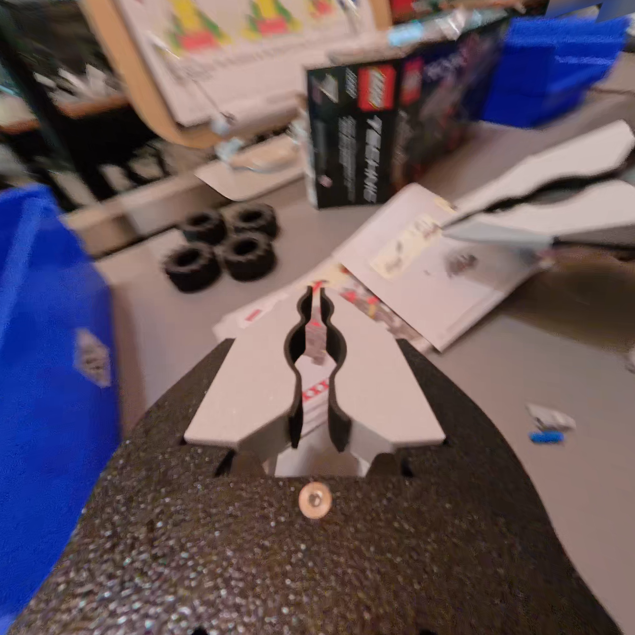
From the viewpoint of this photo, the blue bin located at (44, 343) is 14.6 cm away.
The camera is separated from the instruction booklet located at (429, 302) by 21.3 cm.
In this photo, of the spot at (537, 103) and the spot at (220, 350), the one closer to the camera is the spot at (220, 350).
